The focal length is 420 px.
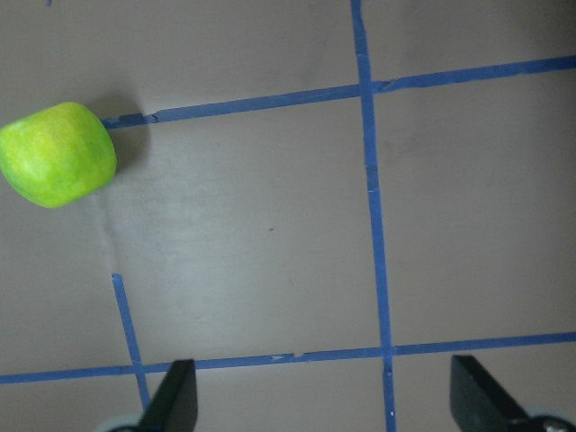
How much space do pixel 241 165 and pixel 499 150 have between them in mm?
216

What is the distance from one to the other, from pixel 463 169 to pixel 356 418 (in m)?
0.261

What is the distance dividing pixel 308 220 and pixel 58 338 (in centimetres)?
27.8

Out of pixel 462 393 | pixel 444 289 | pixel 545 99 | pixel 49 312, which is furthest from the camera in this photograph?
pixel 49 312

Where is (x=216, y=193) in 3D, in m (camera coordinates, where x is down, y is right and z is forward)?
(-0.020, -0.065, 0.369)

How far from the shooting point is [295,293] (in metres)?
0.387

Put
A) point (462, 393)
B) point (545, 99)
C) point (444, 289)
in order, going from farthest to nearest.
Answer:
point (444, 289), point (545, 99), point (462, 393)

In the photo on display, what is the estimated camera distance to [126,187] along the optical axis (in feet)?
1.225

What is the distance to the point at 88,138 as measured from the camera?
12.29 inches

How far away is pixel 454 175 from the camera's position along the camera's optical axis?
0.352m

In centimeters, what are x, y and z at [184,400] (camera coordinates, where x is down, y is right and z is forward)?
(5.7, -3.3, 13.0)

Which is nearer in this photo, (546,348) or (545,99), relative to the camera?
(545,99)

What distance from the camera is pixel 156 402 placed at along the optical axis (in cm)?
11.6

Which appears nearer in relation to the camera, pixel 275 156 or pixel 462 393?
pixel 462 393

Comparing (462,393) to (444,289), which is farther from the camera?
(444,289)

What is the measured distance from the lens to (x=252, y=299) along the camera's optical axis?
15.40 inches

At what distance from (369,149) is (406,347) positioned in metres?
0.189

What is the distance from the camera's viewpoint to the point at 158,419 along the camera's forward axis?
0.361ft

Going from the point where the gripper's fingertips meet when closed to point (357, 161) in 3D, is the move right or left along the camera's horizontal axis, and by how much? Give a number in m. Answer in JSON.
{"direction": "right", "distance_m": 0.046}

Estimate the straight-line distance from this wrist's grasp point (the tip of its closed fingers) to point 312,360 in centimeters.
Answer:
25.6

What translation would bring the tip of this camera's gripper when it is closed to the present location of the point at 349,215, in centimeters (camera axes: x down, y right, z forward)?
(-5.8, 4.0, 20.6)

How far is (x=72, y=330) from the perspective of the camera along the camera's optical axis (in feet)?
1.351

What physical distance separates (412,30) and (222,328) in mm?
309

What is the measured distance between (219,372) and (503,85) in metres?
0.361

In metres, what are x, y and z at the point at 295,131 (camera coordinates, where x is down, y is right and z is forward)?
(-0.071, 0.005, 0.351)

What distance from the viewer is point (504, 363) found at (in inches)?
15.36

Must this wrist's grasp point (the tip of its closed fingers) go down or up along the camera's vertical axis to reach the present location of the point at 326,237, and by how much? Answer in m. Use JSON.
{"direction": "up", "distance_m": 0.039}
